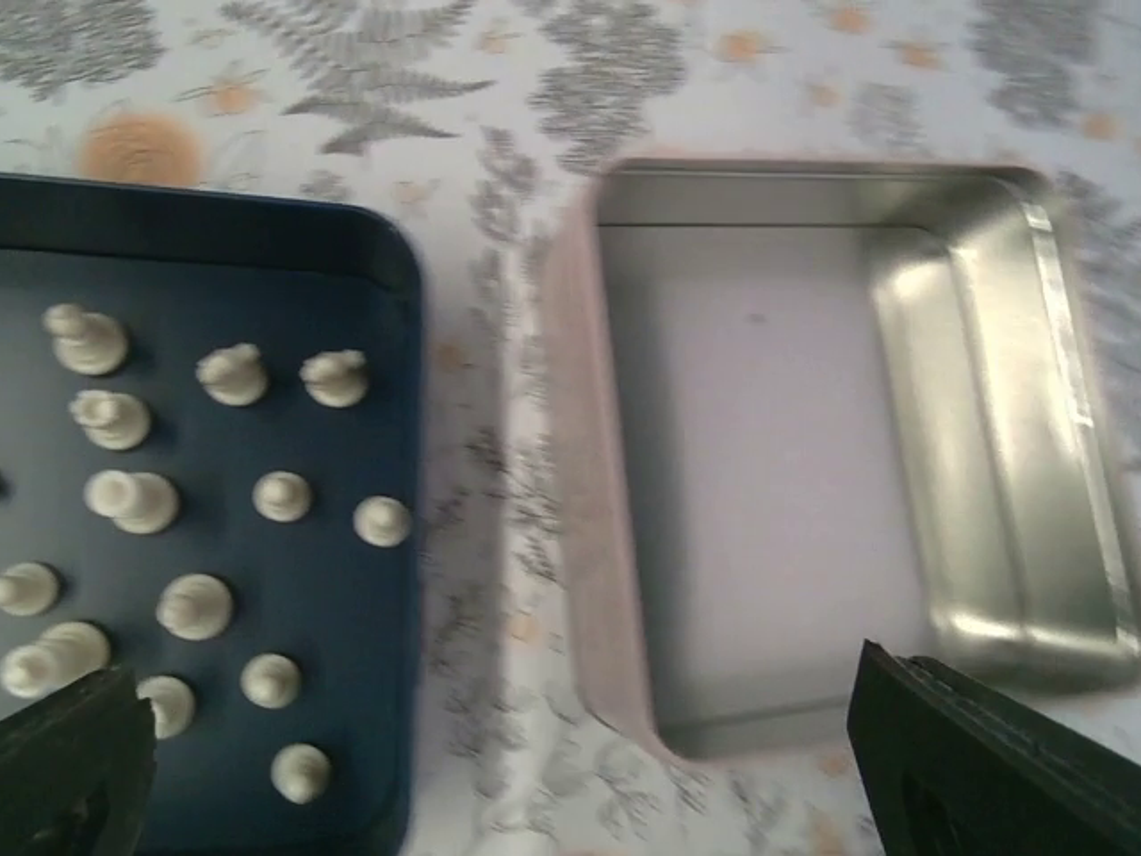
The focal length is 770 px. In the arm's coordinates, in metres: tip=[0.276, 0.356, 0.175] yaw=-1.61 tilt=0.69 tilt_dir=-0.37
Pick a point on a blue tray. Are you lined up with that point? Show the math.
Blue tray: pixel (389, 357)
Spot straight below the gripper: (407, 642)
Offset right in the picture ~ -0.006 m
Offset up in the picture ~ 0.093 m
Picture right, in the arm's axes = (cos(yaw), sin(yaw)) = (cos(-1.61), sin(-1.61)) = (-0.039, -0.999)
Picture up, in the arm's axes = (-sin(yaw), cos(yaw)) = (0.999, -0.039)
Move = offset right * picture right + offset up * picture up = -0.006 * (-0.039, -0.999) + 0.093 * (0.999, -0.039) = (0.093, 0.002) m
Goal = tip + move = (0.276, 0.356) + (0.093, 0.002) = (0.369, 0.358) m
Distance to move = sqrt(0.093**2 + 0.002**2) = 0.093 m
Lined up (within 0.02 m)? 0.093 >= 0.02, so no
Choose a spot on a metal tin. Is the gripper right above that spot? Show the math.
Metal tin: pixel (813, 446)
Spot straight below the gripper: (407, 642)
Offset right in the picture ~ 0.157 m
Offset up in the picture ~ 0.067 m
Picture right, in the arm's axes = (cos(yaw), sin(yaw)) = (cos(-1.61), sin(-1.61)) = (-0.039, -0.999)
Picture up, in the arm's axes = (-sin(yaw), cos(yaw)) = (0.999, -0.039)
Move = offset right * picture right + offset up * picture up = 0.157 * (-0.039, -0.999) + 0.067 * (0.999, -0.039) = (0.061, -0.159) m
Goal = tip + move = (0.276, 0.356) + (0.061, -0.159) = (0.337, 0.197) m
Distance to move = sqrt(0.061**2 + (-0.159)**2) = 0.170 m
Lined up (within 0.02 m)? 0.170 >= 0.02, so no
